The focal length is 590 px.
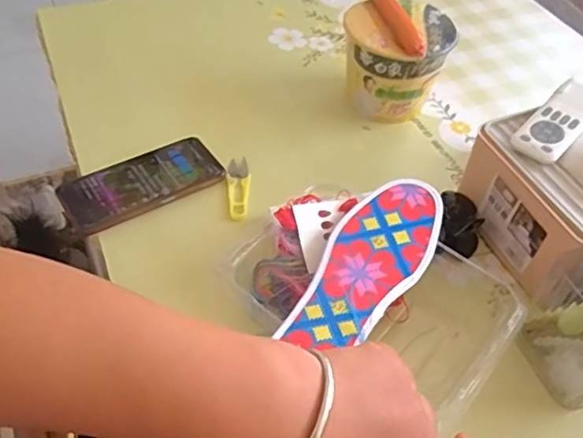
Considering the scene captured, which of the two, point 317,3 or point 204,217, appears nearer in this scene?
point 204,217

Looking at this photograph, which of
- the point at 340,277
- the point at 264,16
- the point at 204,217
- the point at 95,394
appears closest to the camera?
the point at 95,394

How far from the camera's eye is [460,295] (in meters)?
0.558

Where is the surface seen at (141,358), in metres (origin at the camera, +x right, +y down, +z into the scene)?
(-0.064, 0.060, 0.253)

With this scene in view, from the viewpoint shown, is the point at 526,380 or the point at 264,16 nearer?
the point at 526,380

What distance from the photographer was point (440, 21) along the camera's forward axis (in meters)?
0.707

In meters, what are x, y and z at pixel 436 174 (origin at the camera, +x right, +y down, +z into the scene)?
(0.166, -0.051, 0.677)

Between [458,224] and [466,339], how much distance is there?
0.122 metres

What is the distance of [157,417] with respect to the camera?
0.254m

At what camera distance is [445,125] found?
746 millimetres

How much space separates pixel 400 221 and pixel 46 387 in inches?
14.31

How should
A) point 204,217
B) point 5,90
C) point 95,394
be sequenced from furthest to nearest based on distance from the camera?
point 5,90 > point 204,217 > point 95,394

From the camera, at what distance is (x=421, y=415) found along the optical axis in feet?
1.002

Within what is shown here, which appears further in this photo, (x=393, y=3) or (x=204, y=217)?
(x=393, y=3)

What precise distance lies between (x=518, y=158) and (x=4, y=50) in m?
1.453

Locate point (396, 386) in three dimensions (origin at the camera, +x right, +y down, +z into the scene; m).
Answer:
(0.054, 0.086, 0.303)

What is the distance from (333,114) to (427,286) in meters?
0.281

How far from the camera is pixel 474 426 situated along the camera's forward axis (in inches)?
18.58

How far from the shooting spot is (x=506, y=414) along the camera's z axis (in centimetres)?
48.3

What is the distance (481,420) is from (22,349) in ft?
1.213

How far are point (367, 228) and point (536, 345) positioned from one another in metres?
0.178

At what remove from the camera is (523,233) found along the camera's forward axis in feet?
1.813

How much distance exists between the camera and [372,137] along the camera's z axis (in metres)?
0.719
